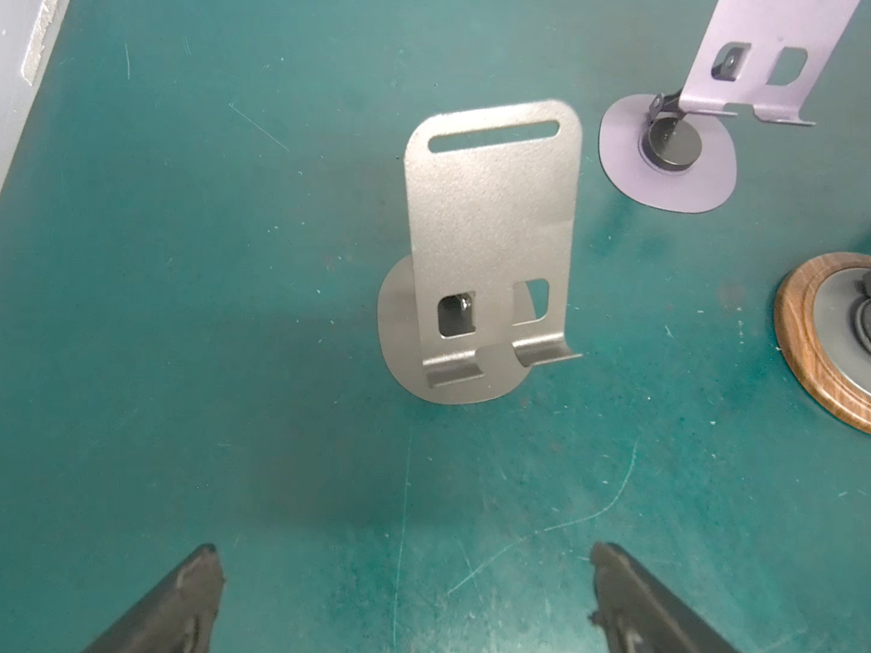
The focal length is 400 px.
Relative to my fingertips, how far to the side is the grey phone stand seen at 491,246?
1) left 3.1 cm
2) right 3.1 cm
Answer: 2)
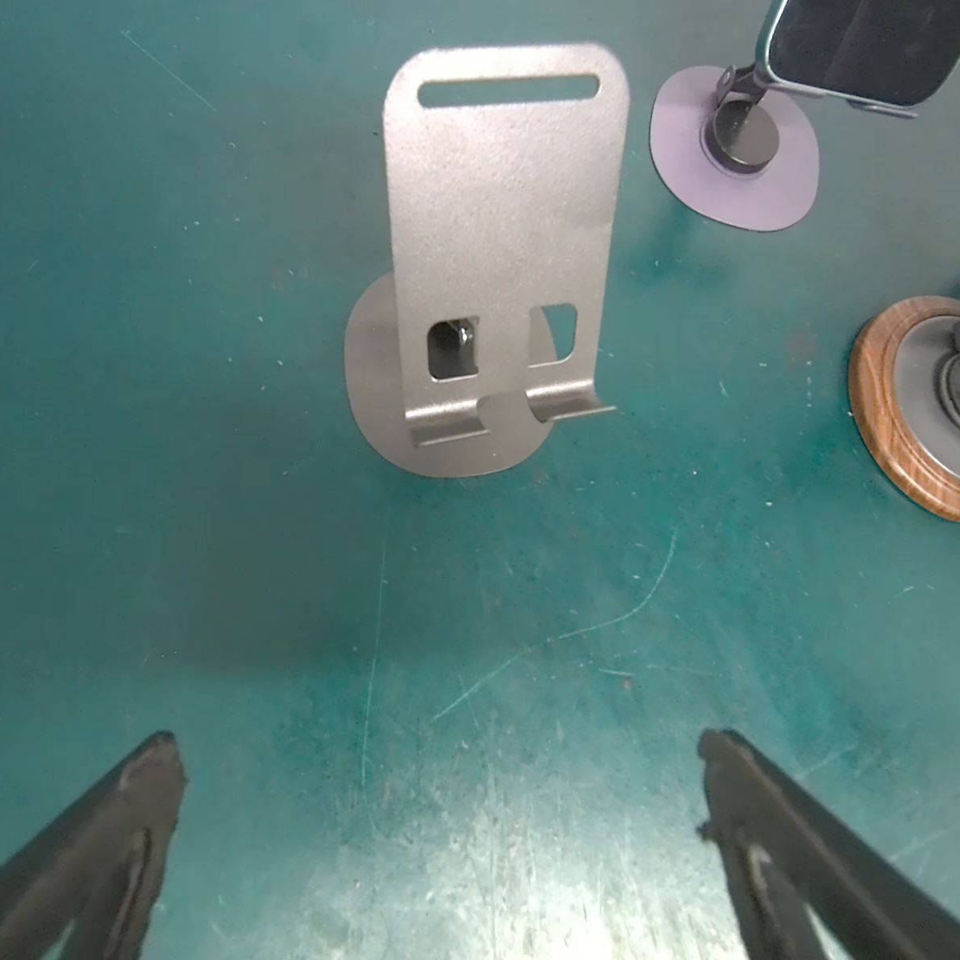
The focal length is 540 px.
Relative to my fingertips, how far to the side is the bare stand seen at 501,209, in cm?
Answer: right 1.6 cm
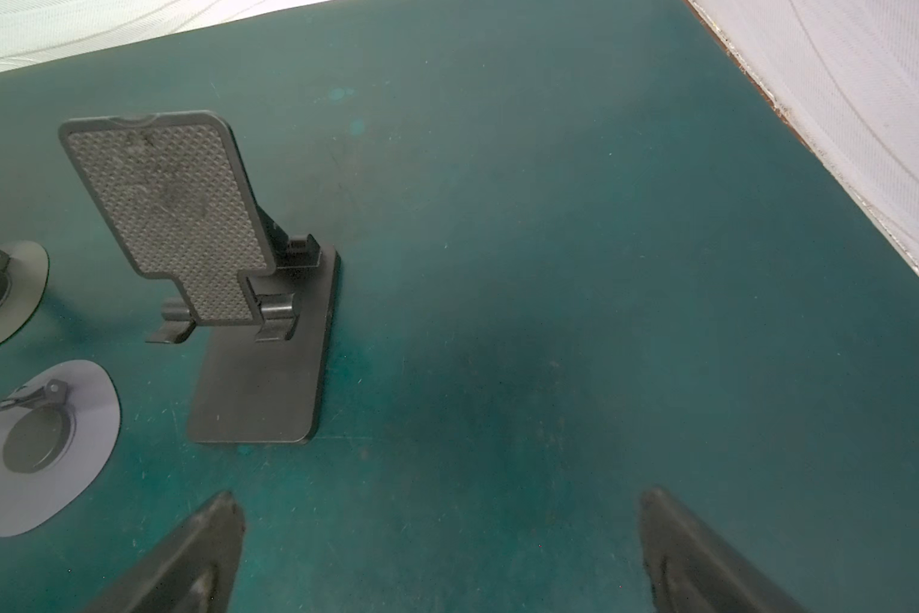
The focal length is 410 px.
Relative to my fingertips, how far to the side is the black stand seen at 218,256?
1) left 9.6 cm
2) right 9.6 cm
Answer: 1)
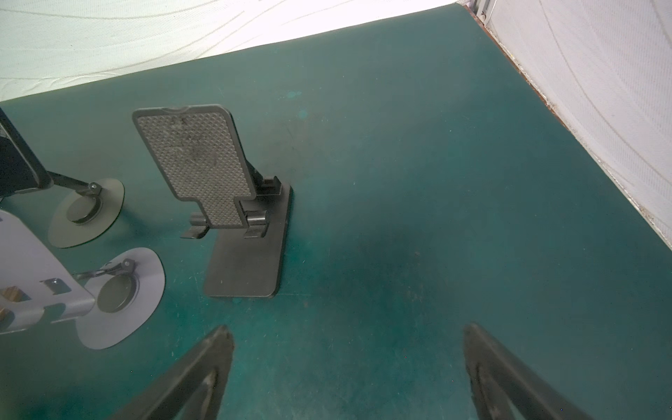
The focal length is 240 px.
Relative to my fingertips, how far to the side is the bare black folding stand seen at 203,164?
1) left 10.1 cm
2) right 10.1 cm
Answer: 1)
